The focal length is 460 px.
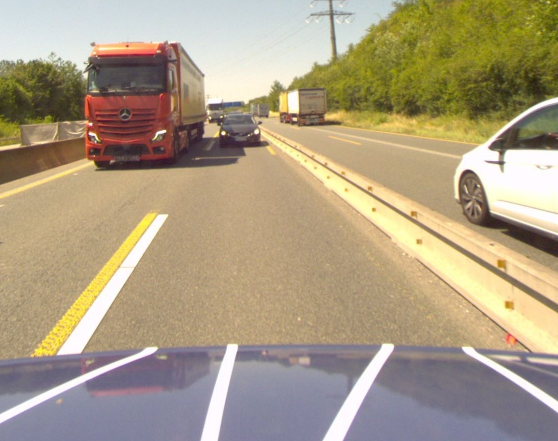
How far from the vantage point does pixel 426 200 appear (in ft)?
27.4

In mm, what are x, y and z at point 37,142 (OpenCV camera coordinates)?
(-22562, -7137, 40252)

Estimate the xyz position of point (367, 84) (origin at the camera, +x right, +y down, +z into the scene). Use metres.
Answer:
(8.00, -12.53, 41.41)

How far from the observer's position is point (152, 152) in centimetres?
1256

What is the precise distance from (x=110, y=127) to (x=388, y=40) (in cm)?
3990

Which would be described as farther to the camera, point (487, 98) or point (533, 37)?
point (487, 98)

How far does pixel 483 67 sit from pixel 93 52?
58.5 ft

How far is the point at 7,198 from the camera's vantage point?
9385 millimetres

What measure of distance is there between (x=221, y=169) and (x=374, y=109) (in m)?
32.3

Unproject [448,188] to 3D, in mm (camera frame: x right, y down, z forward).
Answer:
(3272, -696, 9449)

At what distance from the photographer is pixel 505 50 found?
21276 mm

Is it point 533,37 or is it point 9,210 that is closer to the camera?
point 9,210

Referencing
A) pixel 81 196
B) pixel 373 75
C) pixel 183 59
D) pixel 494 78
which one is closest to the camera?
pixel 81 196

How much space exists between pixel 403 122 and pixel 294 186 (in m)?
24.3

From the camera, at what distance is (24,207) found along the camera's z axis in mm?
8443

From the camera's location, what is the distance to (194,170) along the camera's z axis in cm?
1309

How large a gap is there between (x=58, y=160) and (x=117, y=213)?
8439 millimetres

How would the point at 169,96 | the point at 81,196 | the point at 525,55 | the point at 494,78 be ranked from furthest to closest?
1. the point at 494,78
2. the point at 525,55
3. the point at 169,96
4. the point at 81,196

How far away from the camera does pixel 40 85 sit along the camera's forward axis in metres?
67.2

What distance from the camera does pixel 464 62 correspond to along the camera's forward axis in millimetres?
23152

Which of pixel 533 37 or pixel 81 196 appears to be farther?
pixel 533 37

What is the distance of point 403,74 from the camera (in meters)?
31.6

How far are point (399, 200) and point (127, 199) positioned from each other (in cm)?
512
